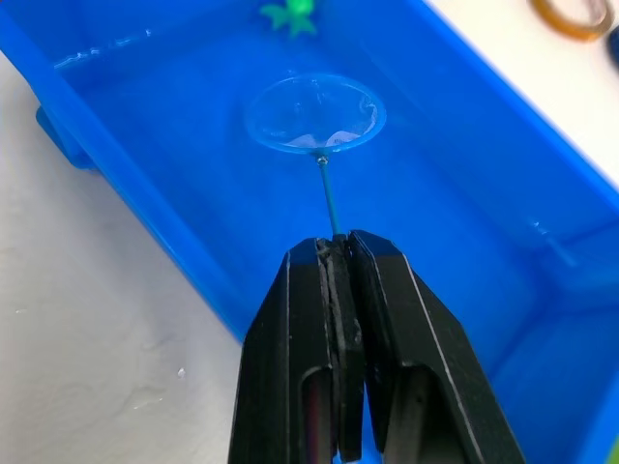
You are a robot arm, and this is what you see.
farther one between the spot at pixel (271, 291) and the spot at pixel (43, 289)	The spot at pixel (43, 289).
distance camera to the spot at pixel (129, 291)	173 mm.
extra camera distance the spot at pixel (348, 123) compared to the spot at pixel (88, 417)	40 mm.
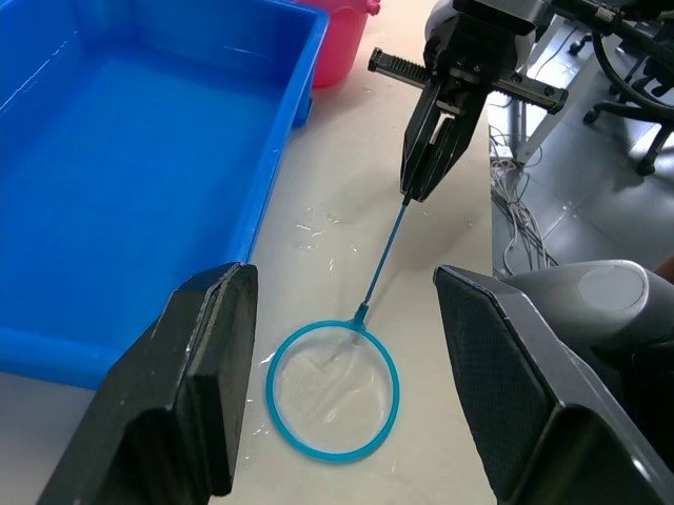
farther one between the spot at pixel (317, 455) and the spot at pixel (457, 311)	The spot at pixel (317, 455).
distance camera to the spot at pixel (330, 391)	184 mm.
extra camera distance the spot at pixel (283, 374) compared to the spot at pixel (476, 284)	108 mm.
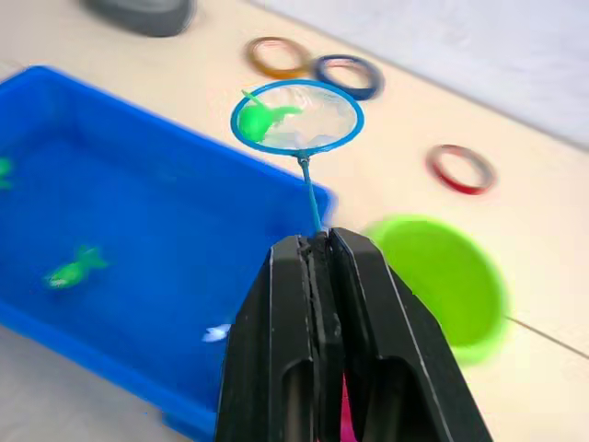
farther one between the spot at pixel (348, 27) and the spot at pixel (58, 290)	The spot at pixel (348, 27).
distance camera to the spot at pixel (8, 104)	271 mm.
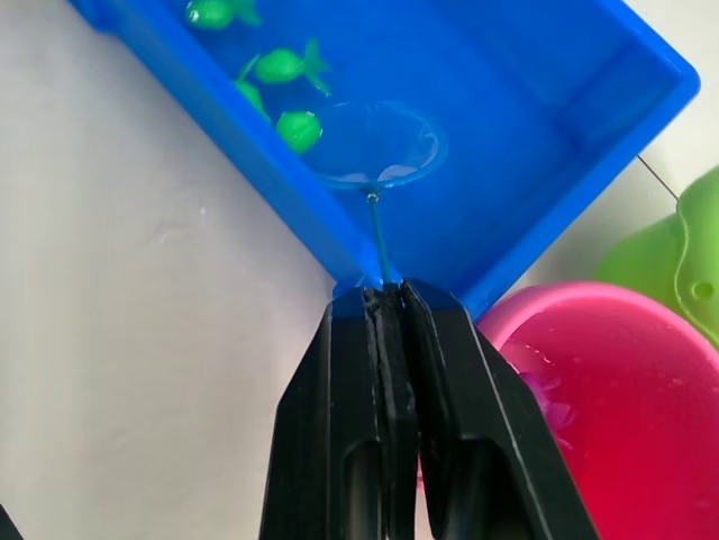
farther one between the spot at pixel (611, 412) and the spot at pixel (655, 48)	The spot at pixel (655, 48).
distance camera to the spot at pixel (434, 398)	62 mm.
